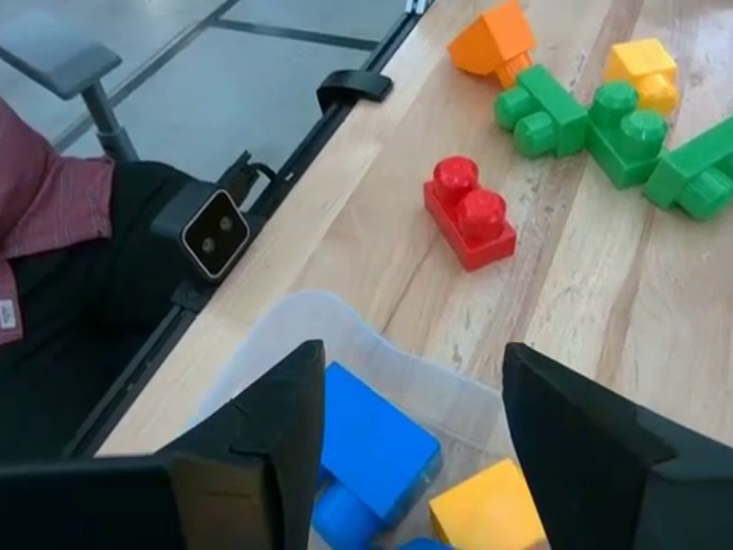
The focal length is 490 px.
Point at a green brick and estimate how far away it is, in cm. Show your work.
Pixel: (721, 165)
Edge pixels: (691, 141), (728, 204)
Size in pixels = √((728 - 691)² + (204 - 141)²) = 73 px
Actual size ≈ 4.1 cm
Depth = focal length × actual size / size in pixels = 490 × 4.1 / 73 = 27.5 cm
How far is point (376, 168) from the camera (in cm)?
35.4
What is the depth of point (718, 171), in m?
0.28
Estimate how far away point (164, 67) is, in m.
2.04
